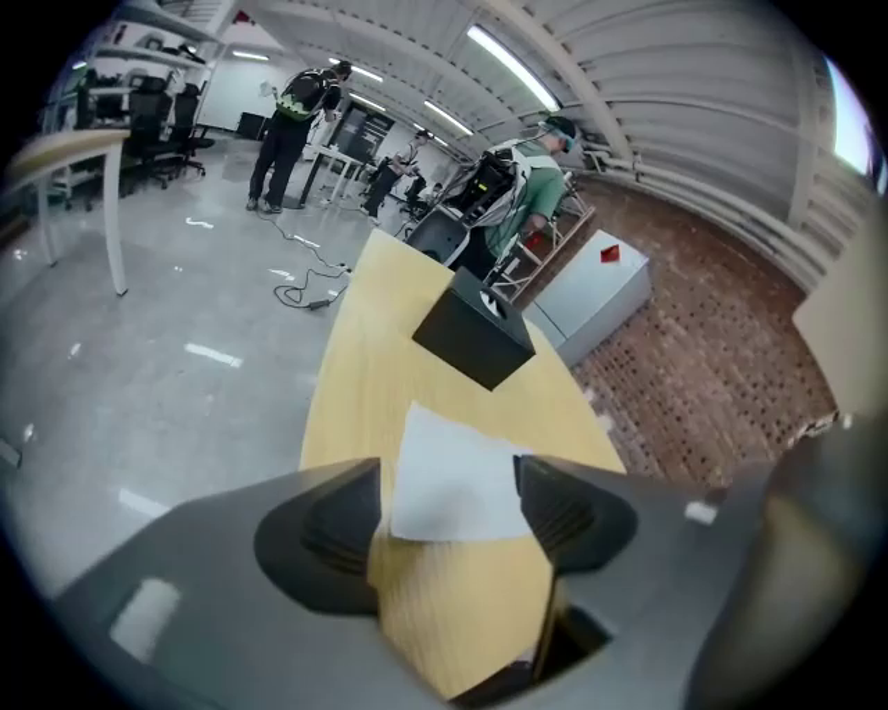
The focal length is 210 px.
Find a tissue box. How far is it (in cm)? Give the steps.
Position in the image: (477, 333)
Endpoints: (436, 302), (524, 362)
Size in the image = √((524 - 436)² + (362 - 302)²) = 107 px
Real size ≈ 11.3 cm
Distance = focal length · real size / size in the image = 210 · 11.3 / 107 = 22.2 cm
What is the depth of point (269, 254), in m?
1.166
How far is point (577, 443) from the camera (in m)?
0.304
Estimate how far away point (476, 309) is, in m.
0.197
